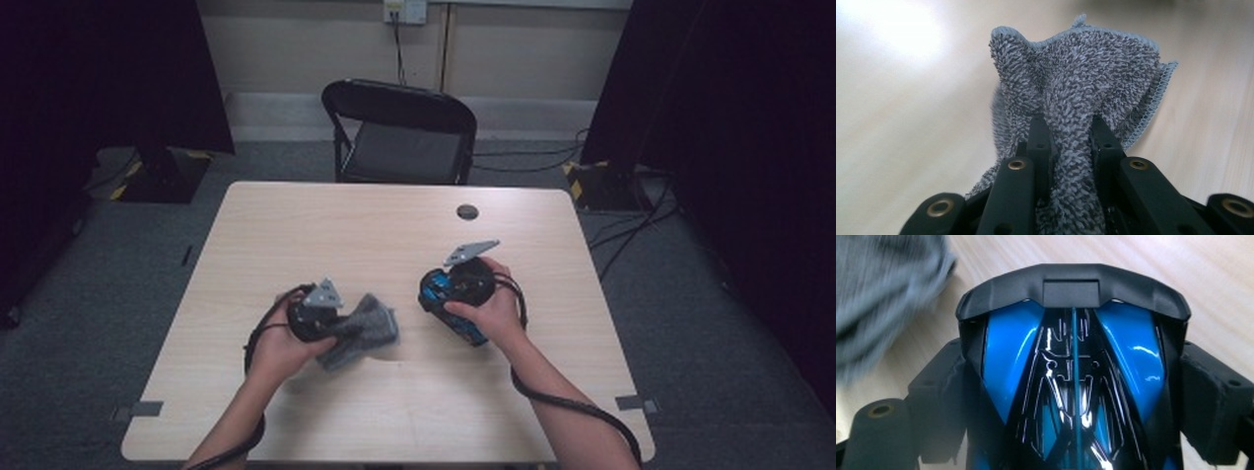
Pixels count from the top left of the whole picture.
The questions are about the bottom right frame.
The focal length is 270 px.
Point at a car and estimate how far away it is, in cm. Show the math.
Location: (1009, 341)
Endpoints: (968, 374), (1178, 374)
Span in the image = 1178 − 968 = 210 px
Real span ≈ 5.9 cm
Distance from the camera = focal length × real span ÷ span in the image = 270 × 5.9 ÷ 210 = 7.6 cm
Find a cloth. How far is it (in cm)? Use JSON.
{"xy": [860, 281], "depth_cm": 14.2}
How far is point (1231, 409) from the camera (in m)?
0.064
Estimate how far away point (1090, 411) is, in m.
0.072
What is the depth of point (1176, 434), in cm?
7.3
